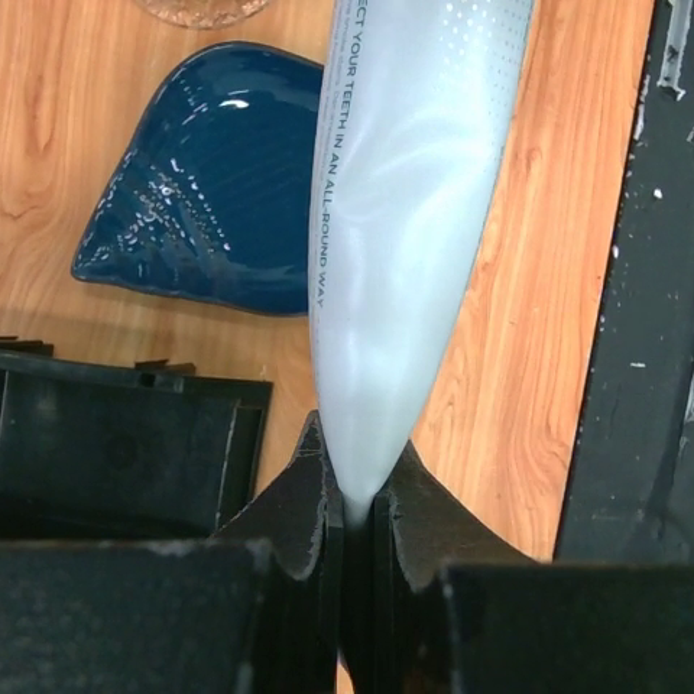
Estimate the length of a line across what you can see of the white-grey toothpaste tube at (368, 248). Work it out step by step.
Actual size ~ 2.6 cm
Edge pixels: (309, 238), (472, 267)
Apparent size = sqrt((472 - 309)**2 + (267 - 238)**2) = 166 px
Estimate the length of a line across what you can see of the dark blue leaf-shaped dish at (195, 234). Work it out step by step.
Actual size ~ 14.7 cm
Edge pixels: (188, 297), (232, 42)
Apparent size = sqrt((232 - 188)**2 + (297 - 42)**2) = 259 px
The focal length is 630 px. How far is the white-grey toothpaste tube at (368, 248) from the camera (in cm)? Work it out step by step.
Distance from the camera = focal length * actual size / apparent size = 630 * 2.6 / 166 = 9.9 cm
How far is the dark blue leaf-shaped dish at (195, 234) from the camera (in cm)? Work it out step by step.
Distance from the camera = focal length * actual size / apparent size = 630 * 14.7 / 259 = 35.8 cm
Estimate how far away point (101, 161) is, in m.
0.383
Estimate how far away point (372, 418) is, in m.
0.098
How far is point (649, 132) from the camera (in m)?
0.382
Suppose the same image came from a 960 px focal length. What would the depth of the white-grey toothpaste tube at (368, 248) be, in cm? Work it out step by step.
Distance from the camera = focal length * actual size / apparent size = 960 * 2.6 / 166 = 15.0 cm
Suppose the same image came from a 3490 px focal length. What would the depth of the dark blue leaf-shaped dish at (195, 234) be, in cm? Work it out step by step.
Distance from the camera = focal length * actual size / apparent size = 3490 * 14.7 / 259 = 198.1 cm
